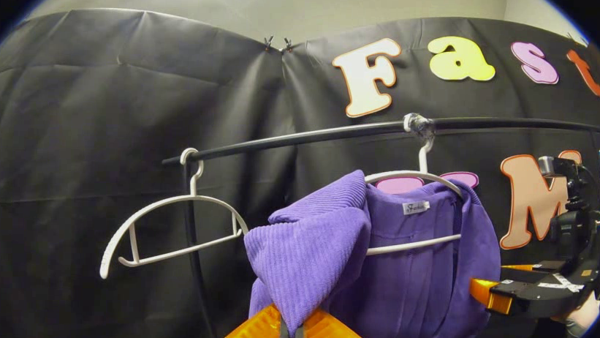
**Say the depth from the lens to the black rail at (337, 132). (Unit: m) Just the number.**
0.313

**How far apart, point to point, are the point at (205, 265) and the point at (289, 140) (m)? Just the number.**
0.428

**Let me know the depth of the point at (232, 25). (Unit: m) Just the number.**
0.892

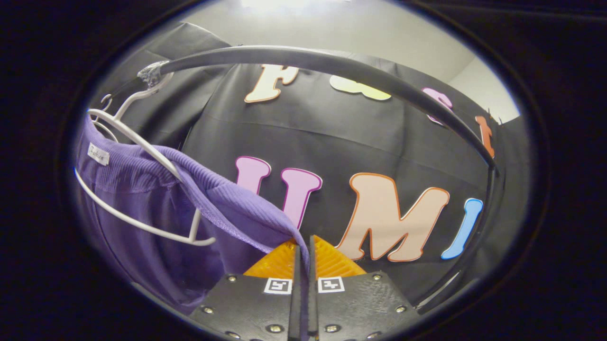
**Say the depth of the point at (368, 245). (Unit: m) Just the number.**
0.350

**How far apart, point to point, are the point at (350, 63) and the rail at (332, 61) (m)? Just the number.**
0.012

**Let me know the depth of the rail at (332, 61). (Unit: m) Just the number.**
0.073

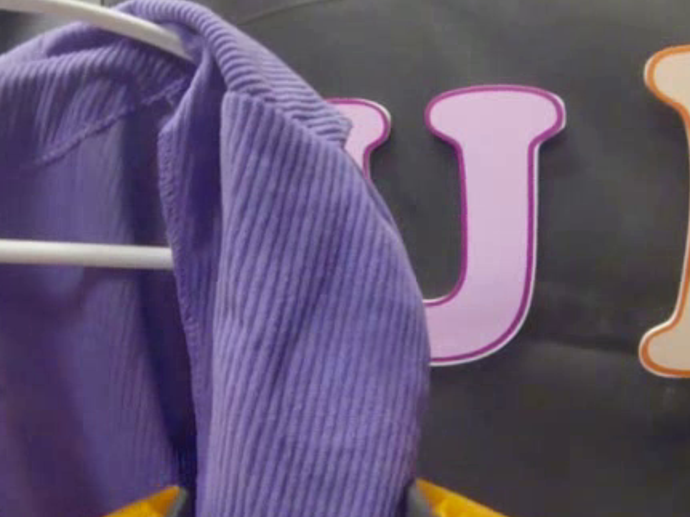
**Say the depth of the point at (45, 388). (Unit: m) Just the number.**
0.142

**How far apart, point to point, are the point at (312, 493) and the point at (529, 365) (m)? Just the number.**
0.378

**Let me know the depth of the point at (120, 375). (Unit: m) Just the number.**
0.145

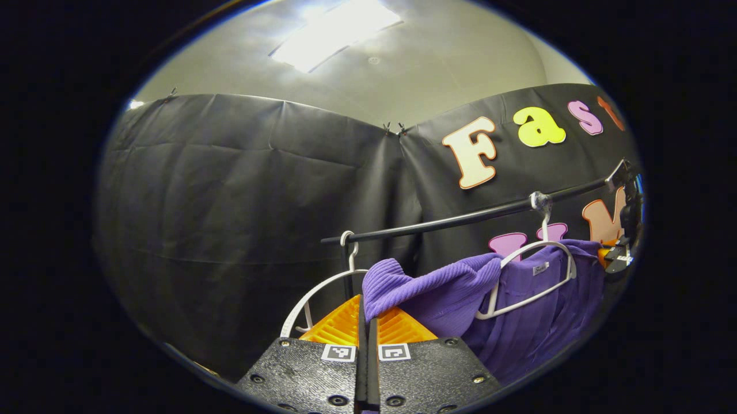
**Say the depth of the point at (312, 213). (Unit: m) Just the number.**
0.544

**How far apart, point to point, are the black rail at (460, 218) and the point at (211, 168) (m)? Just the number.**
0.631

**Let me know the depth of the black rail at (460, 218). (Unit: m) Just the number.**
0.264

